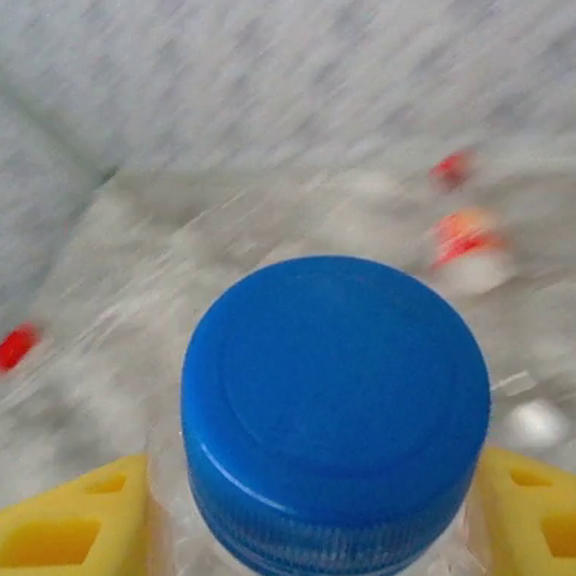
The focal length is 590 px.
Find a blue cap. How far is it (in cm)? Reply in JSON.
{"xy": [335, 395], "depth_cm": 6.9}
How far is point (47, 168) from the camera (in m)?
0.891
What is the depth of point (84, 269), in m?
0.812
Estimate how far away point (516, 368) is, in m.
0.464
